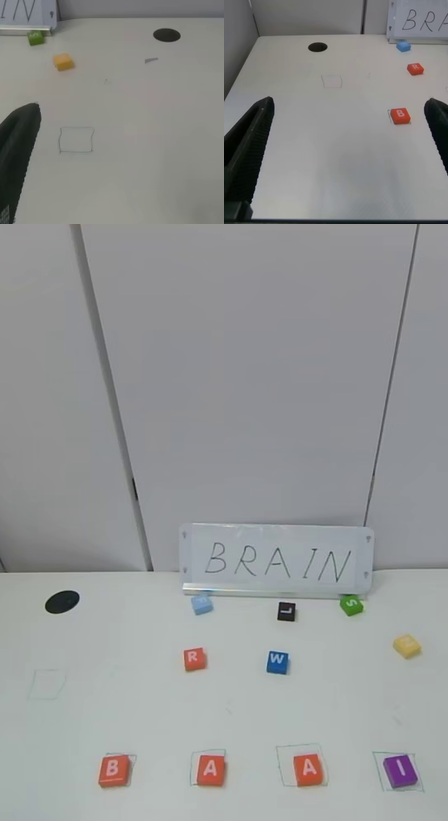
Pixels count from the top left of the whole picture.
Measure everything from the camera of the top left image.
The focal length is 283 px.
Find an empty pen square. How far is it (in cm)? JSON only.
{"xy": [77, 140], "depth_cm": 40.9}
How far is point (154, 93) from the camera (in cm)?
47.8
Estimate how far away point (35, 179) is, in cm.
36.4
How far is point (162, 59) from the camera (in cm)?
54.9
